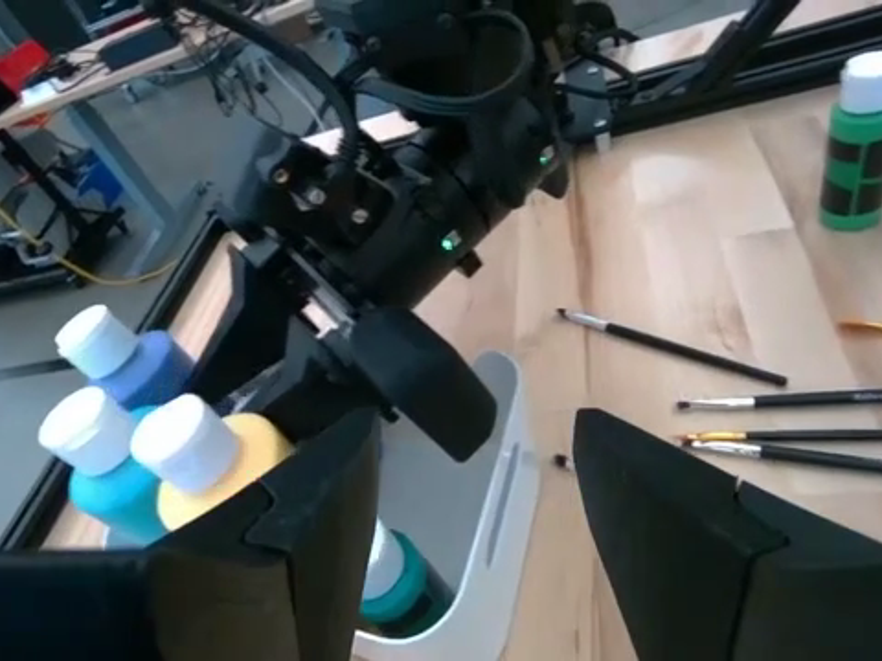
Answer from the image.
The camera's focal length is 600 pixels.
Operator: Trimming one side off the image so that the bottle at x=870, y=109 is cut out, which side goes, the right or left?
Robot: Right
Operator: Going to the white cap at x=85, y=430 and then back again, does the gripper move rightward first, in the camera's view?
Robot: No
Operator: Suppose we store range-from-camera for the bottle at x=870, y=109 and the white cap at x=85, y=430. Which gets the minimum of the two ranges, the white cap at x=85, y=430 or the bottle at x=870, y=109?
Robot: The white cap
